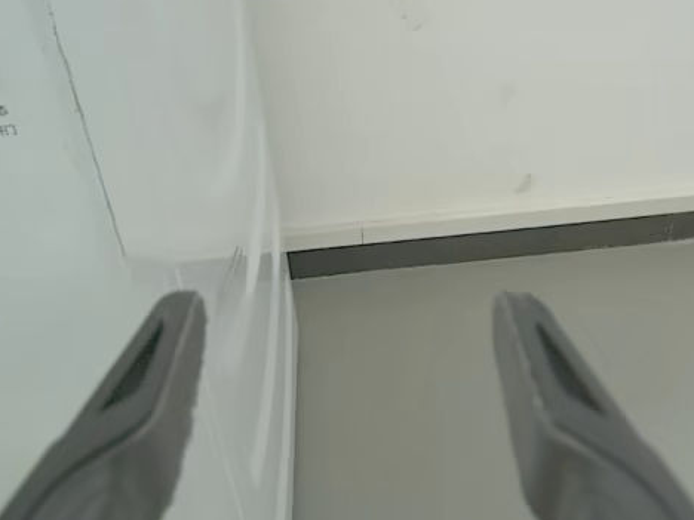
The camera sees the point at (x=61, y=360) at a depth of 28.5 centimetres.
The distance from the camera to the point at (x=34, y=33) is 21.7 centimetres.
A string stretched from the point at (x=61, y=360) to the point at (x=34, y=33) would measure 12.8 centimetres.
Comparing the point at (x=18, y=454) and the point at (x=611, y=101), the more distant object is the point at (x=611, y=101).
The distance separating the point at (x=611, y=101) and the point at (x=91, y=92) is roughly 77.3 centimetres.
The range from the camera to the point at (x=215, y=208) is 44.3 centimetres.
